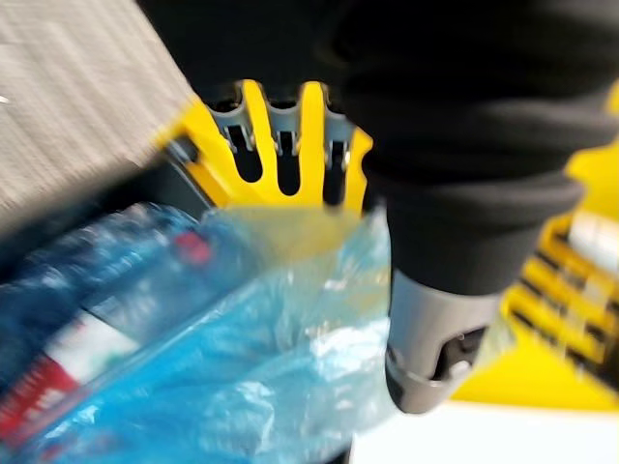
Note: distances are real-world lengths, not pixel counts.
I'd like to know the distance between pixel (501, 142) and pixel (253, 71). Roughly is fine. ~6cm
Pixel (595, 293) or pixel (210, 96): which one is nearer the camera? pixel (210, 96)
What's the depth of pixel (538, 117) in this frame? Roughly is fine. ~4cm
depth from camera for pixel (253, 71)
Roughly is fine. ~7cm
